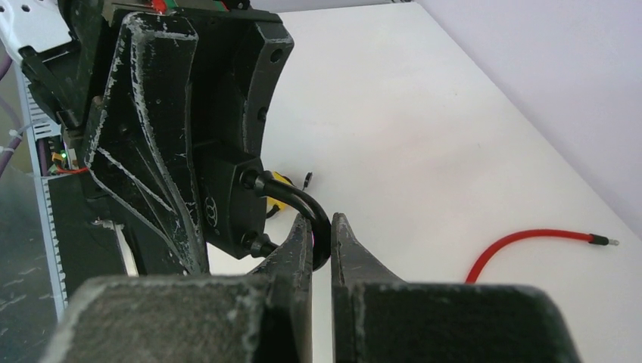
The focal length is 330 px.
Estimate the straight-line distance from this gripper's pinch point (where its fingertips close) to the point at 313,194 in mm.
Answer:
334

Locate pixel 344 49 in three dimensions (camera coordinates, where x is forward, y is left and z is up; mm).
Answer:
(678, -42, 276)

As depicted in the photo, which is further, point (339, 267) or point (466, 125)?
point (466, 125)

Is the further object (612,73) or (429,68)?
(429,68)

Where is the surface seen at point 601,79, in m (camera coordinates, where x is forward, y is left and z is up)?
(0.578, -0.498, 0.183)

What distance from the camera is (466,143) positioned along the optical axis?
61.7cm

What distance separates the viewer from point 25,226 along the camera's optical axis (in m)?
0.372

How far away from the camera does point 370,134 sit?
571mm

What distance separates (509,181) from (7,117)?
787 millimetres

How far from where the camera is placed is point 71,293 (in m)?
0.347

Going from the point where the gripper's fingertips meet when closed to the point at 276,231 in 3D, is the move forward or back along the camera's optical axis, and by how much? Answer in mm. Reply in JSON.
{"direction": "forward", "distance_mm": 292}

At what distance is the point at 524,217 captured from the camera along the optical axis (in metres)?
0.554

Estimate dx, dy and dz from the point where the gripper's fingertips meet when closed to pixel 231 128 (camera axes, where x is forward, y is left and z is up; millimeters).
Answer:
(19, 47, 45)

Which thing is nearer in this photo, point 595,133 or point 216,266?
point 216,266

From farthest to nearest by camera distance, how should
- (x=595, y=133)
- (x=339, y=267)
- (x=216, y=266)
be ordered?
(x=595, y=133) > (x=216, y=266) > (x=339, y=267)

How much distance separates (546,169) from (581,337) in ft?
1.001

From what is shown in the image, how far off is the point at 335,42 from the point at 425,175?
0.344m

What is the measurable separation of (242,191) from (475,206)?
487mm

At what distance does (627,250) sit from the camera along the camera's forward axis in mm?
567

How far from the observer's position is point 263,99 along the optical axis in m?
0.165

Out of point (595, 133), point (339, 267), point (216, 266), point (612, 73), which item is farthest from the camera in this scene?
point (595, 133)

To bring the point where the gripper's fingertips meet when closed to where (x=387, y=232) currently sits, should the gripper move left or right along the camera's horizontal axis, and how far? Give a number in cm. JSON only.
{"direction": "right", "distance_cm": 9.4}

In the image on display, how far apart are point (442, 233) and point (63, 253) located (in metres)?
0.496

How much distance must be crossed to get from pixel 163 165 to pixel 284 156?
1.216 feet

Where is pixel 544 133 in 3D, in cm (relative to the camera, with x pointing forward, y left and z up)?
(68.5, -46.9, 10.3)

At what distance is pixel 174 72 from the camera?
0.119 m

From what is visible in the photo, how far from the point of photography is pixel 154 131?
0.128 metres
